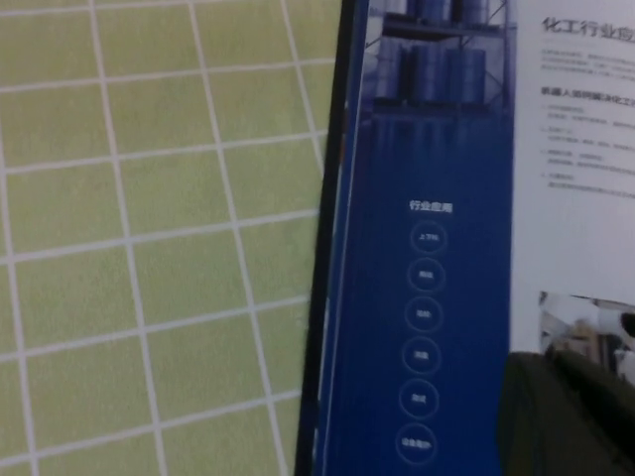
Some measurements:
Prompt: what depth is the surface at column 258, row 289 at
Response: about 30.8 cm

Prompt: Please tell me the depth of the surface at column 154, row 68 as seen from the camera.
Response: about 34.8 cm

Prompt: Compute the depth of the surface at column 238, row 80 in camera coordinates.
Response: about 34.8 cm

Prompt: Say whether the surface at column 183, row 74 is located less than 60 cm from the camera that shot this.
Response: yes

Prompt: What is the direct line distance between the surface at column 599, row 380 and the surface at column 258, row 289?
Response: about 22.4 cm

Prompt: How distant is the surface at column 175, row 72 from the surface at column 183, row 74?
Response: about 0.5 cm

